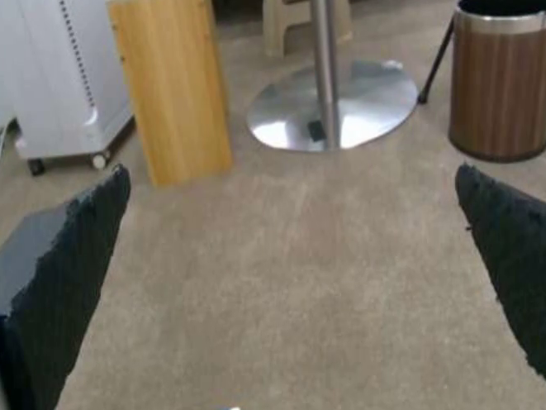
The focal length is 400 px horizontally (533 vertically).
Query: How far off is the spot at pixel (326,245) from whoever took this picture?
Result: 82.7 cm
Query: Measure how much further back the spot at pixel (254,135) is relative to the spot at pixel (240,354).
Result: 53.4 cm
Query: The spot at pixel (240,225) from the spot at pixel (240,354), distance?
Result: 28.9 cm
Query: Which of the two, the spot at pixel (240,225) or the spot at pixel (47,40), is further from the camera?
Result: the spot at pixel (47,40)
Query: So how far is the spot at pixel (486,128) from the spot at pixel (47,40)?
Result: 115.0 cm
Query: Between the spot at pixel (486,128) and the spot at pixel (355,136), what's closest to the camera?
Result: the spot at pixel (486,128)
